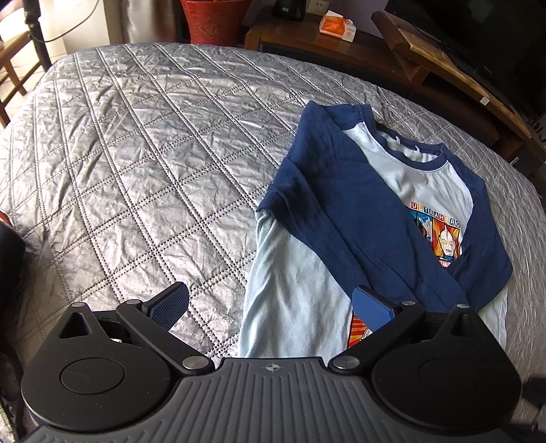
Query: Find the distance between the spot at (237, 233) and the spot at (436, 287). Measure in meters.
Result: Straight line: 0.227 meters.
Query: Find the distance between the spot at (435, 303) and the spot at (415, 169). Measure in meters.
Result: Straight line: 0.182 meters.
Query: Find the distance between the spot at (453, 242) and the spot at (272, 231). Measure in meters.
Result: Straight line: 0.242 meters.
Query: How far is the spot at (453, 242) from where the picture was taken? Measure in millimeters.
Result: 273 millimeters or so.
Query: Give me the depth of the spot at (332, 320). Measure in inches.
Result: It's roughly 8.4 inches from the lens.
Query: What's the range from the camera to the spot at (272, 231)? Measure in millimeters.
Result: It's 231 millimeters away.
